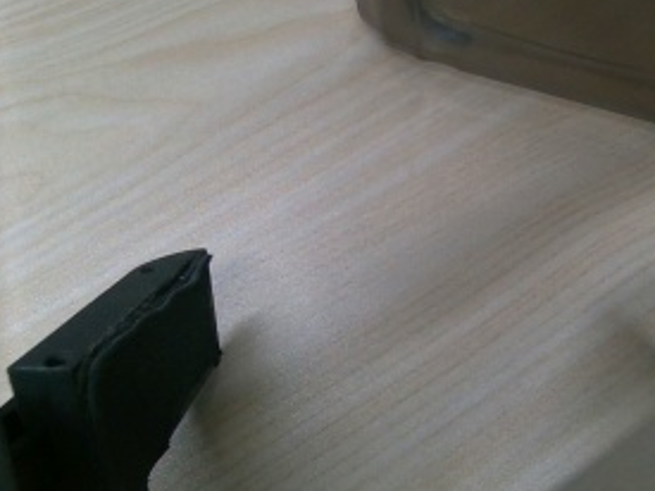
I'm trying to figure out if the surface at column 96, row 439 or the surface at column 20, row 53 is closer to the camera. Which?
surface at column 96, row 439
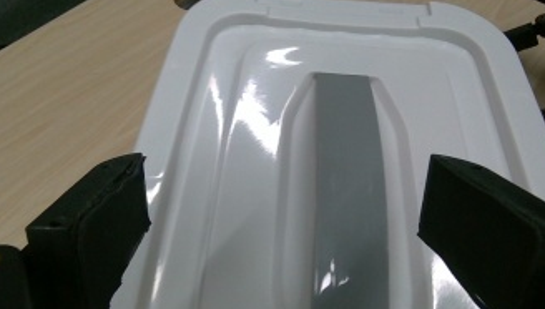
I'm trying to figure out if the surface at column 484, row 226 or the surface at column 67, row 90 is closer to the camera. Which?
surface at column 484, row 226
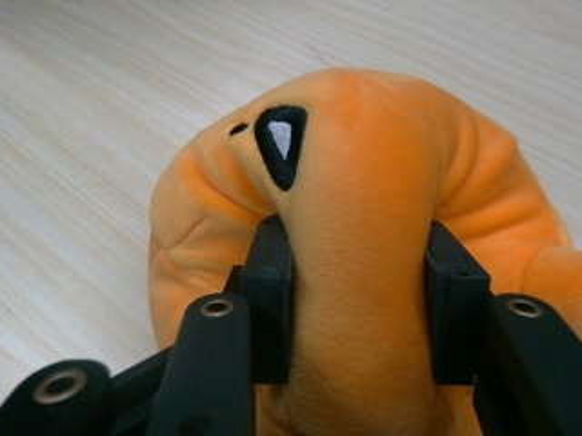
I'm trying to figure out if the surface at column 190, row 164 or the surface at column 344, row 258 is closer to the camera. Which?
surface at column 344, row 258
